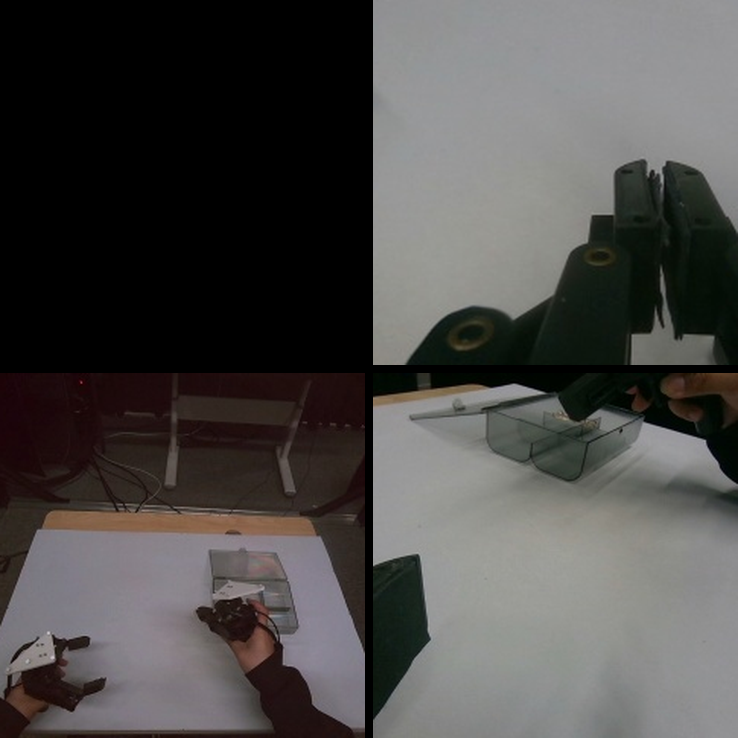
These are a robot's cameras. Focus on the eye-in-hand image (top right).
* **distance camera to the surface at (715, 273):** 7.1cm
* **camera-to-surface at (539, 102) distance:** 23.6cm
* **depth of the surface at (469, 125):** 23.6cm
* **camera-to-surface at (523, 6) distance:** 28.5cm
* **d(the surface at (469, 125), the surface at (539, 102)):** 4.3cm
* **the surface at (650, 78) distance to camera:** 22.9cm
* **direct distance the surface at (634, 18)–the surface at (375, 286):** 21.7cm
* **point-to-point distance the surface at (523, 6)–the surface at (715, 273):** 26.3cm
